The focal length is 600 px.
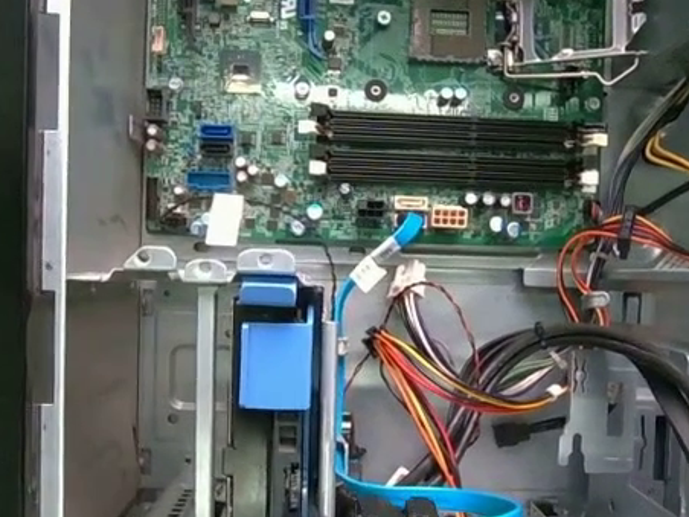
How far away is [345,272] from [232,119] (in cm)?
9.9

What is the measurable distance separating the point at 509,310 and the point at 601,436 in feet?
0.273

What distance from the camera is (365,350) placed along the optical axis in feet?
1.076

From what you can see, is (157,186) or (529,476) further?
(529,476)

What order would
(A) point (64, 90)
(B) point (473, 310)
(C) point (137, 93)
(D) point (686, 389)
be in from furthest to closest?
1. (B) point (473, 310)
2. (C) point (137, 93)
3. (D) point (686, 389)
4. (A) point (64, 90)

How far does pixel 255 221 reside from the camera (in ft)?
1.044

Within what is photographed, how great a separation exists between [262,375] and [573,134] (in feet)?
0.728

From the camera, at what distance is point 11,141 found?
16.2 centimetres

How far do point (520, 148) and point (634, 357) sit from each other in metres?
0.125

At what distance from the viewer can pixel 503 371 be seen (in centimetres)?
29.0

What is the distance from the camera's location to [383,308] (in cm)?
32.8

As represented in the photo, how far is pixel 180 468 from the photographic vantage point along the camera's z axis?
0.327 metres

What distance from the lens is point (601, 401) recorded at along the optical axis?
0.925ft

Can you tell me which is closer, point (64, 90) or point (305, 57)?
point (64, 90)

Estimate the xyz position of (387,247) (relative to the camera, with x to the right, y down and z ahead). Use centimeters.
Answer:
(2.0, -0.5, 27.1)

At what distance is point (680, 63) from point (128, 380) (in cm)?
32.0

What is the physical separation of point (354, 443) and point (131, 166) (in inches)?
7.21

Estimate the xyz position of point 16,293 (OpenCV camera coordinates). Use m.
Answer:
(-0.088, 0.009, 0.161)

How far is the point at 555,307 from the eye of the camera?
0.335 meters

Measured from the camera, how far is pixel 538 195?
1.065ft

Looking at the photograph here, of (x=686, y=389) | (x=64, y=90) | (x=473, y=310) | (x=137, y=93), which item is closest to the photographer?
(x=64, y=90)

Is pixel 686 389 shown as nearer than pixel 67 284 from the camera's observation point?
No

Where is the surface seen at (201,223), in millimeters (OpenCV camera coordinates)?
(-73, -18, 311)
